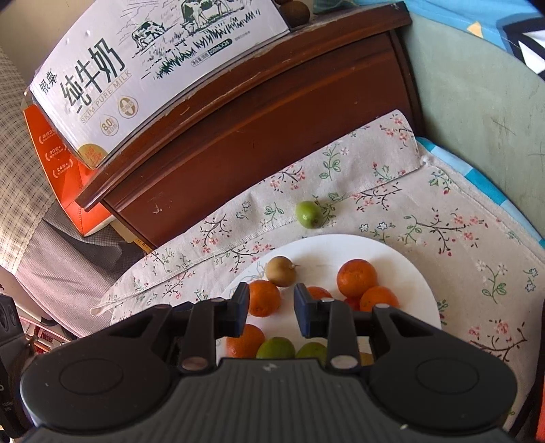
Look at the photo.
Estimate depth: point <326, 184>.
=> Roughly 0.28 m from the viewpoint.
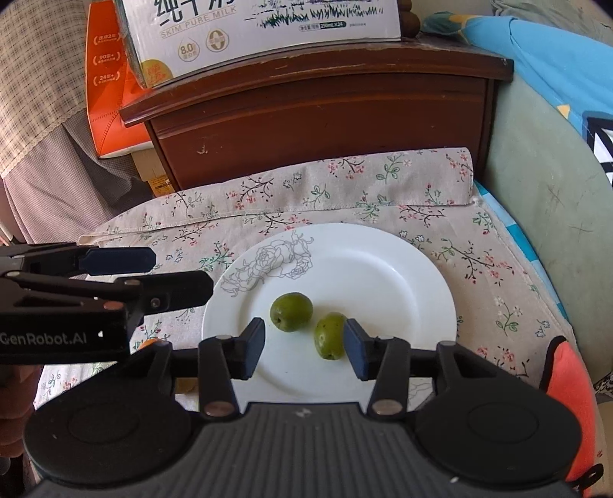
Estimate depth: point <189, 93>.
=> Roughly 0.27 m from the viewpoint.
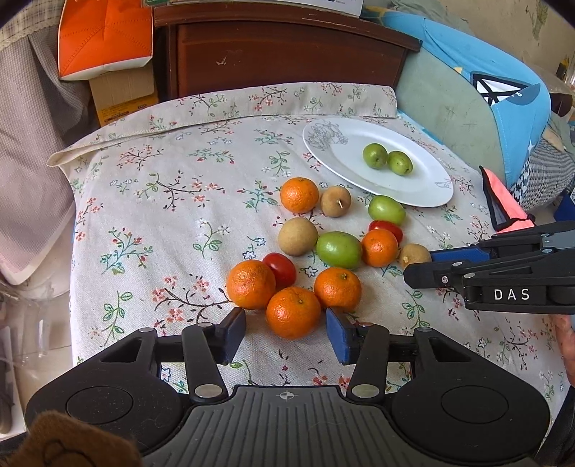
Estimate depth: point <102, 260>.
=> Roughly 0.18 m from the viewpoint.
